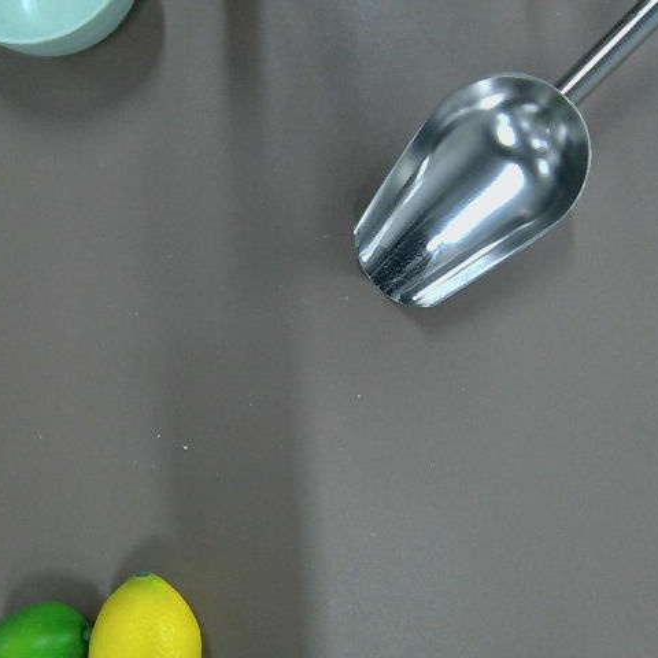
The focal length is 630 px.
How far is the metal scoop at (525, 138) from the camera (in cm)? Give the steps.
Actual size ~ 8.9 cm
Edges: (472, 84), (579, 192)
Size in the image = sqrt((579 - 472)**2 + (192 - 84)**2) = 152 px
Depth = focal length * actual size / size in the image = 630 * 8.9 / 152 = 36.9 cm
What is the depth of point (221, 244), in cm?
41.9
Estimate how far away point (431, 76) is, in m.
0.409
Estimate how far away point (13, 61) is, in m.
0.445
